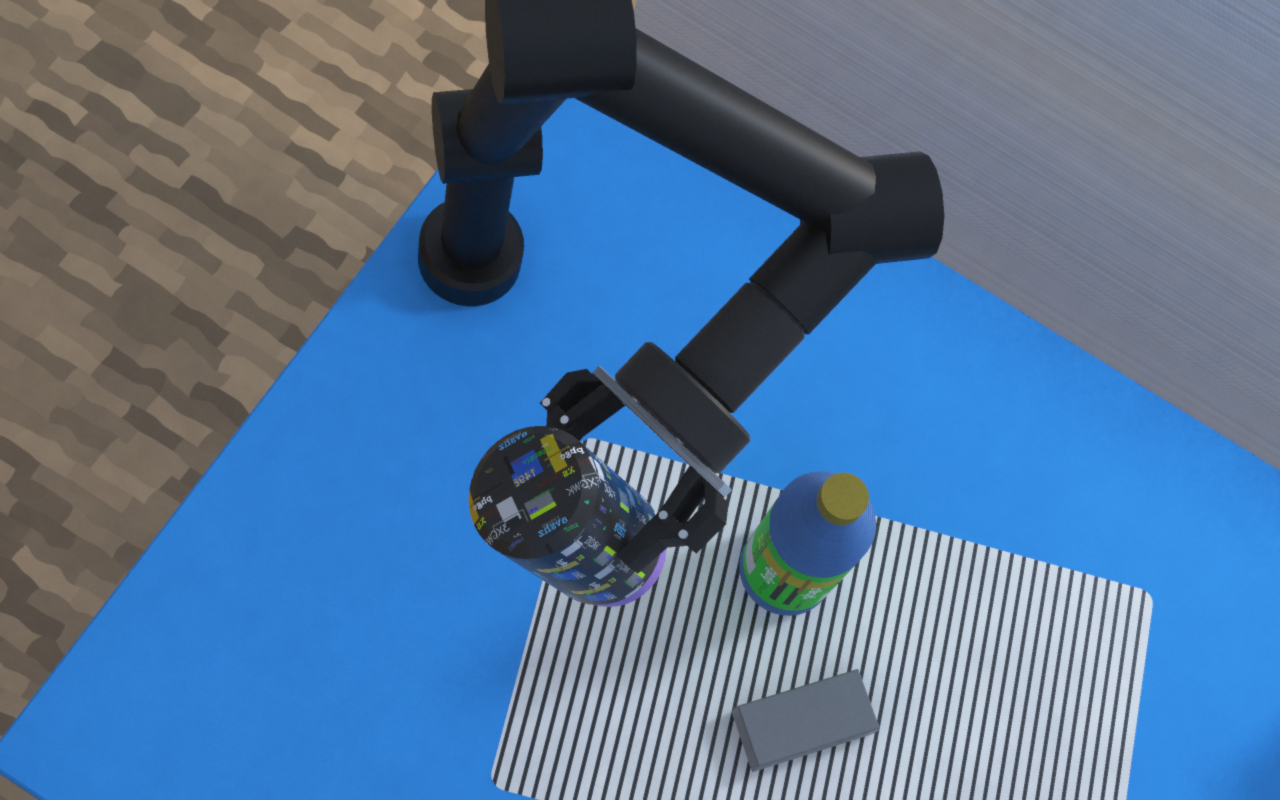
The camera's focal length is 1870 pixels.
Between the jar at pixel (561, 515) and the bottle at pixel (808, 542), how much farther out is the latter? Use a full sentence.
With the jar at pixel (561, 515) set to zero depth, the bottle at pixel (808, 542) sits at 0.26 meters.
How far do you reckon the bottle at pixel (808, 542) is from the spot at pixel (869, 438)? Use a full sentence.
A string stretched from the bottle at pixel (808, 542) to the spot at pixel (869, 438) would measure 0.20 meters.
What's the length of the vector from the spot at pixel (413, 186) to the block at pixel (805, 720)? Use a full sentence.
The real-world distance between the spot at pixel (413, 186) and the block at pixel (805, 720) is approximately 1.31 meters.
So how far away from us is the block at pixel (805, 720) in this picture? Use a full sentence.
Judging by eye, the block at pixel (805, 720) is 1.24 meters from the camera.
